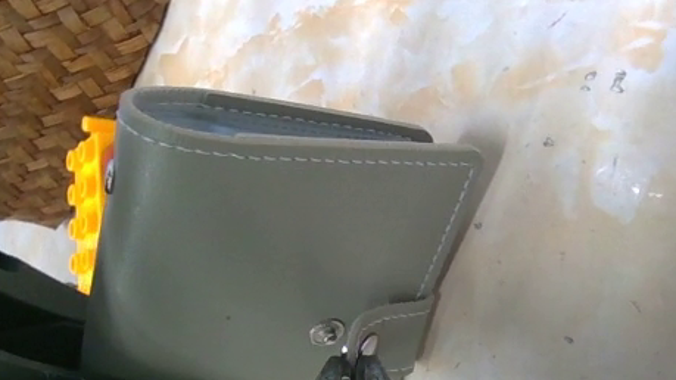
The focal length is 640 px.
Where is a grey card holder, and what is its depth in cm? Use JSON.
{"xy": [287, 209], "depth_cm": 12.5}
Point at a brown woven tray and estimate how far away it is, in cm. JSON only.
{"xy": [31, 11], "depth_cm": 26.2}
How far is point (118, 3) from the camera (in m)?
0.28
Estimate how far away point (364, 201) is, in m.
0.13
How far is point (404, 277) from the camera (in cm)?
14.8
